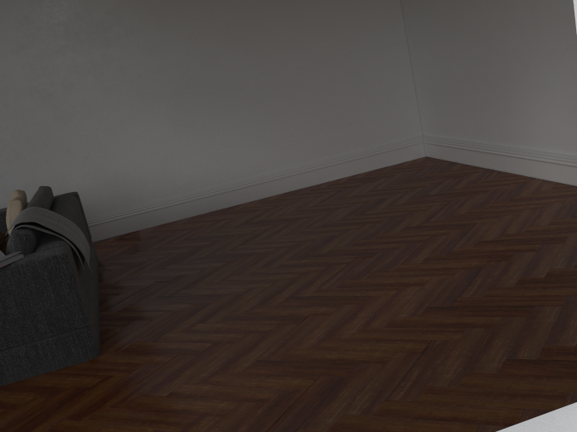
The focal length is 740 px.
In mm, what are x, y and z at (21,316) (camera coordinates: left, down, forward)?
(1455, 553, 4089)

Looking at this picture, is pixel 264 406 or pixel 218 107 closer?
pixel 264 406

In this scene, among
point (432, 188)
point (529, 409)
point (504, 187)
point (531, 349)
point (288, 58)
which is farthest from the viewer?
point (288, 58)

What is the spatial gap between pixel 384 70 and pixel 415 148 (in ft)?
3.08

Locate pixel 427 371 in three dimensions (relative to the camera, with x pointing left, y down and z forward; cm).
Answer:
(-60, 68, 315)

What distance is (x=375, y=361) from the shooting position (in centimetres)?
336

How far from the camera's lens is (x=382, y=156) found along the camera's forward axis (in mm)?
8211

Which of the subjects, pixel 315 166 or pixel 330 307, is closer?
pixel 330 307

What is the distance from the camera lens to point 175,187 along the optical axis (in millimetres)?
7719

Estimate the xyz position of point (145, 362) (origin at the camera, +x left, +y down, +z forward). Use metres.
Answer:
(0.77, 0.79, 3.99)

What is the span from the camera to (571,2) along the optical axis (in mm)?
5207

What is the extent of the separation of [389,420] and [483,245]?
2.16 meters

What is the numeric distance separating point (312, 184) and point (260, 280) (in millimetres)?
3179

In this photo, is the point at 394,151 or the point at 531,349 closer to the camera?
the point at 531,349

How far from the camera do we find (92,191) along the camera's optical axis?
7.53 meters

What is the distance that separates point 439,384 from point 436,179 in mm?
4207

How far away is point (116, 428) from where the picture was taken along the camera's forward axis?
328 cm

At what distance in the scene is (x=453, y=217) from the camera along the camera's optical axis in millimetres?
5523

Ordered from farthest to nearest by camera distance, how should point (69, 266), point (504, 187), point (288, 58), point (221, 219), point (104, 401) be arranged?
point (288, 58) > point (221, 219) > point (504, 187) > point (69, 266) > point (104, 401)

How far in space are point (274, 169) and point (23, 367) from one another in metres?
4.25

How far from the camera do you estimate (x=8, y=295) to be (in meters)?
4.05

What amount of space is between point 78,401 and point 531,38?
433 cm

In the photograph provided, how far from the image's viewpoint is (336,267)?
4.91 meters
